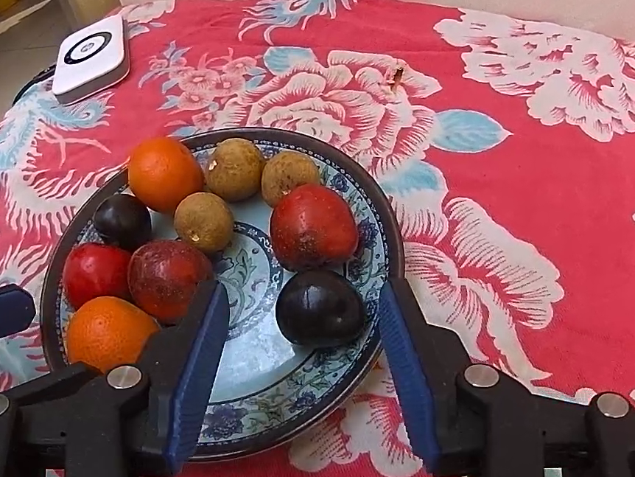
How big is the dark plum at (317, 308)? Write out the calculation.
Real size: about 2.8 cm
Edges: (276, 312), (364, 304)
Apparent size = sqrt((364 - 276)^2 + (312 - 304)^2) = 88 px
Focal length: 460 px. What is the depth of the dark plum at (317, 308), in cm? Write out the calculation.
Depth = focal length * real size / apparent size = 460 * 2.8 / 88 = 14.6 cm
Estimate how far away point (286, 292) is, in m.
0.142
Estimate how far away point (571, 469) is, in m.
0.061
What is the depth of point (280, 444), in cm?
11.7
